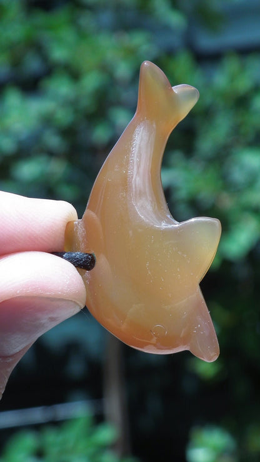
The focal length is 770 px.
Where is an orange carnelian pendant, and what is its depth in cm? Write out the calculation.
Position in the image: (147, 236)
Edges: (142, 63), (155, 351)
Apparent size = sqrt((155 - 142)**2 + (351 - 63)**2) = 288 px
Physical size ~ 4.8 cm
Distance = focal length * physical size / apparent size = 770 * 4.8 / 288 = 12.8 cm
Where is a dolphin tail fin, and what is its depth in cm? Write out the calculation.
Position in the image: (163, 97)
Edges: (140, 75), (184, 117)
Apparent size = sqrt((184 - 140)**2 + (117 - 75)**2) = 61 px
Physical size ~ 1.0 cm
Distance = focal length * physical size / apparent size = 770 * 1.0 / 61 = 12.6 cm
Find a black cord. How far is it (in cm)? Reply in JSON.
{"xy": [78, 259], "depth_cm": 12.8}
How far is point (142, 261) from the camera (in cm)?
12.6
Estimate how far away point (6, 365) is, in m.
0.129
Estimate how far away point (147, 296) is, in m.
0.126
